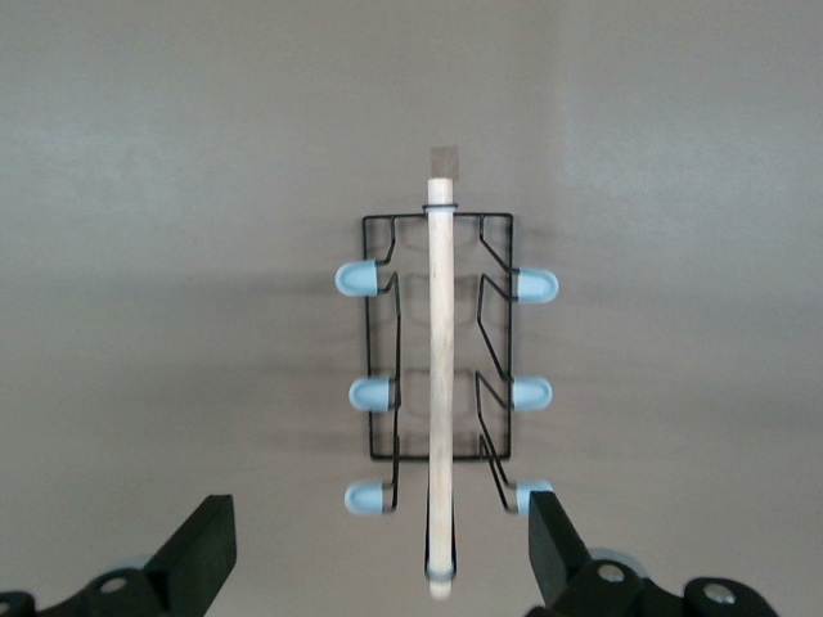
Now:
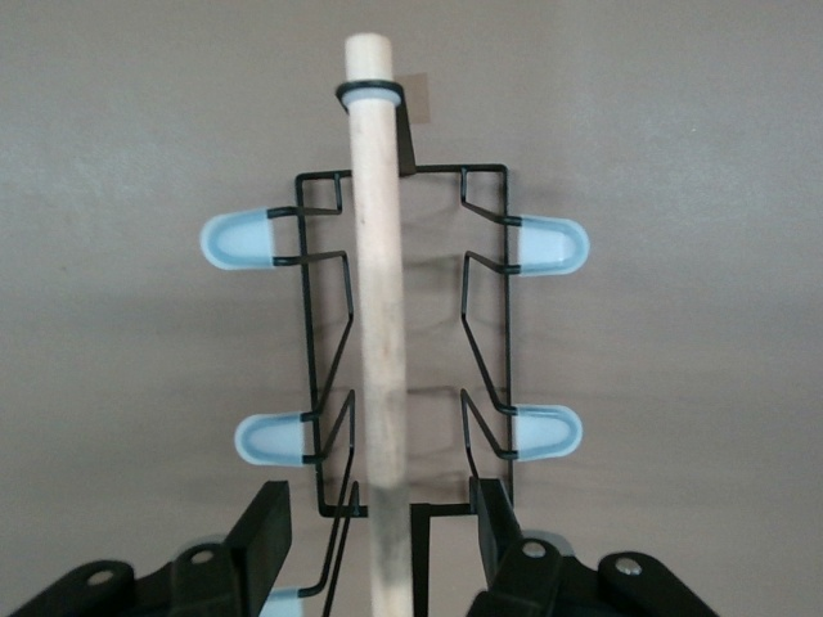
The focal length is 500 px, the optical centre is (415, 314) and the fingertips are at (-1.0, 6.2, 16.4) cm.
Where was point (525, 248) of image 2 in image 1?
[522, 287]
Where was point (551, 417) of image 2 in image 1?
[534, 384]
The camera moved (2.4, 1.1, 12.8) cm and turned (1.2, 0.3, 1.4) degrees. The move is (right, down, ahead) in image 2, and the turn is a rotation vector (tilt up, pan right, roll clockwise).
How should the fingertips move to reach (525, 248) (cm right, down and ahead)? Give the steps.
Match in image 1: (522, 287)
Lens distortion: small
Without the rotation = (522, 287) rotated by (-1.2, -0.3, -1.4) degrees = (519, 295)
Disparity in y = 295 - 248 = 47 px
Pixels from centre = 295 - 314 = -19 px
Depth = (focal length × move down - pixels from centre × move ahead) / disparity = (500 × 1.1 - (-19) × 12.8) / 47 = (550 - (-243.2)) / 47 = 793.2 / 47 = 16.9 cm
Right of the camera = (x - centre x) × depth / focal length = (525 - 415) × 16.9 / 500 = 3.7 cm
Down from the camera = (y - centre y) × depth / focal length = (248 - 314) × 16.9 / 500 = -2.2 cm
Offset = (right, down, depth) - fingertips = (3.7, -2.2, 16.9) - (-1.0, 6.2, 16.4) = (4.7, -8.4, 0.5) cm
Would closing now pinch that exact spot? no
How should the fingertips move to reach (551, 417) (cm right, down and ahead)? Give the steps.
Match in image 1: (534, 384)
Lens distortion: small
Without the rotation = (534, 384) rotated by (-1.2, -0.3, -1.4) degrees = (533, 392)
Disparity in y = 392 - 417 = -25 px
Pixels from centre = 392 - 314 = 78 px
Depth = (focal length × move down - pixels from centre × move ahead) / disparity = (500 × 1.1 - 78 × 12.8) / (-25) = (550 - 998.4) / (-25) = -448.4 / (-25) = 17.9 cm
Right of the camera = (x - centre x) × depth / focal length = (551 - 415) × 17.9 / 500 = 4.9 cm
Down from the camera = (y - centre y) × depth / focal length = (417 - 314) × 17.9 / 500 = 3.7 cm
Offset = (right, down, depth) - fingertips = (4.9, 3.7, 17.9) - (-1.0, 6.2, 16.4) = (5.9, -2.5, 1.5) cm
Would closing now pinch that exact spot? no
